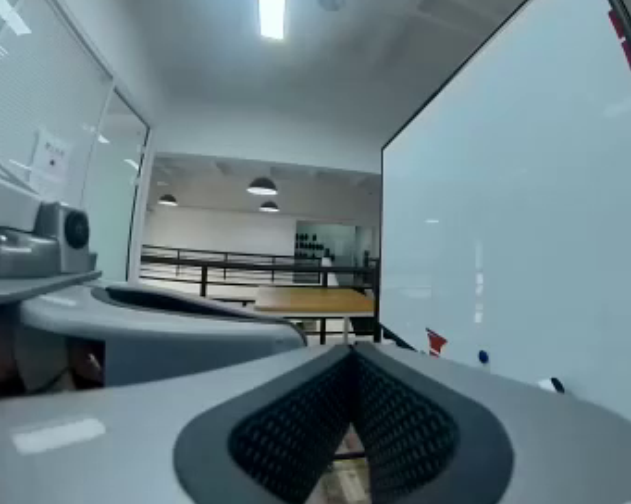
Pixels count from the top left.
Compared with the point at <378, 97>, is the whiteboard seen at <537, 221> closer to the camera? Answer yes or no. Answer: yes
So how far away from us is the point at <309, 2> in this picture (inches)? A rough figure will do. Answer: The point at <309, 2> sits about 71 inches away.
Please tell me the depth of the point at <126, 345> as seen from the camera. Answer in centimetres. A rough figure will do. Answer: About 8 centimetres from the camera.
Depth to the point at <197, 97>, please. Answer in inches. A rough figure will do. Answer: It's 115 inches away.
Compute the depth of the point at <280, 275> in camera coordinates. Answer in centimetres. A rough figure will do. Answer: Roughly 432 centimetres from the viewpoint.
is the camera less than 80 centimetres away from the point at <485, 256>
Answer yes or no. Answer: yes
